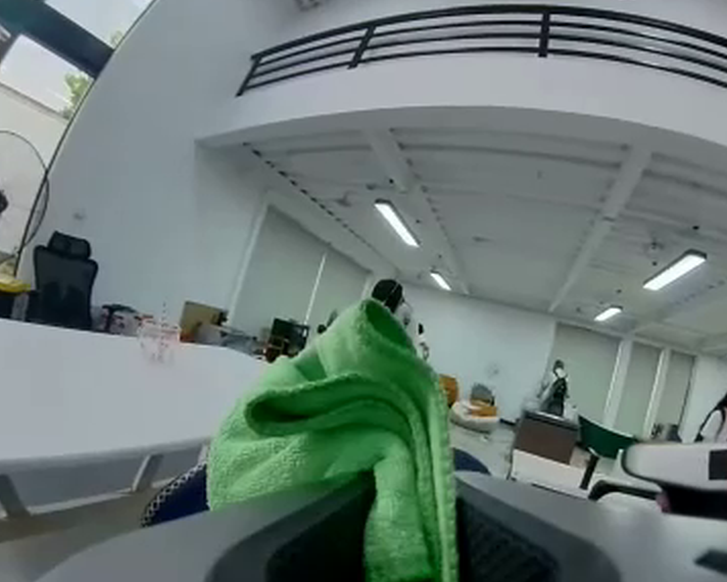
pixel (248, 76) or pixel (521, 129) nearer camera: pixel (521, 129)
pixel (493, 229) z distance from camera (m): 3.6
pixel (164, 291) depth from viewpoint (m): 2.9
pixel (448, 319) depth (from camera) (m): 5.4
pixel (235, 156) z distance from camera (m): 3.4
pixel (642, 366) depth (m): 4.1
